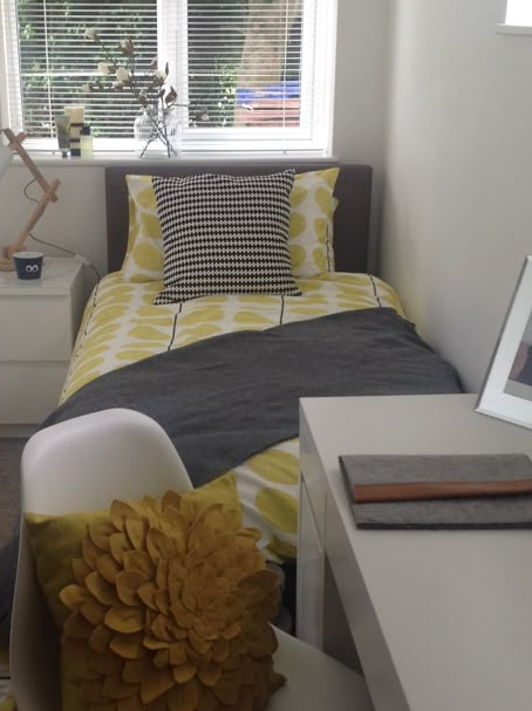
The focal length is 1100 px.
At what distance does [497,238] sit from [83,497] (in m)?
1.42

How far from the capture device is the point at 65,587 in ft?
4.72

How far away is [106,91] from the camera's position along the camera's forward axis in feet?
13.4

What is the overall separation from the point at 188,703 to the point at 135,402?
4.11ft

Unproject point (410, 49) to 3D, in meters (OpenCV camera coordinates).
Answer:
(0.46, -0.97, 3.57)

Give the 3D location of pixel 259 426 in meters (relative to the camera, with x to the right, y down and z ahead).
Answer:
(-0.01, 0.16, 2.45)

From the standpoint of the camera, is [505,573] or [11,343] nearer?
[505,573]

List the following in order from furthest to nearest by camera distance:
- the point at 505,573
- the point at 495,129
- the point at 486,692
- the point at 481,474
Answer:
the point at 495,129 > the point at 481,474 > the point at 505,573 > the point at 486,692

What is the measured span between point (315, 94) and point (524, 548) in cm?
297

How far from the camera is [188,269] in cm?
349

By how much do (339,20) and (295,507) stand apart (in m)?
2.26

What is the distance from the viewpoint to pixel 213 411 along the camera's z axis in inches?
100.0

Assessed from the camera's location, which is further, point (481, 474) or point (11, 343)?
point (11, 343)

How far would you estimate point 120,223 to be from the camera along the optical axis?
3.91 meters

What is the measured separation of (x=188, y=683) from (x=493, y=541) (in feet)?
1.47

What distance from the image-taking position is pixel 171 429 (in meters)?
2.47

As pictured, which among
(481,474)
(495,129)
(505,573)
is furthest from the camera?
(495,129)

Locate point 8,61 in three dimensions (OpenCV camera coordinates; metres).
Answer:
(-0.93, -1.06, 3.99)

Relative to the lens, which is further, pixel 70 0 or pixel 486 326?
pixel 70 0

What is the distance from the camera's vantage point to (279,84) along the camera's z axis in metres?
4.13

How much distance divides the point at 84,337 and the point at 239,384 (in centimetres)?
74

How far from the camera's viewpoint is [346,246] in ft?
13.0

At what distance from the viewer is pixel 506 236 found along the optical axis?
2590mm
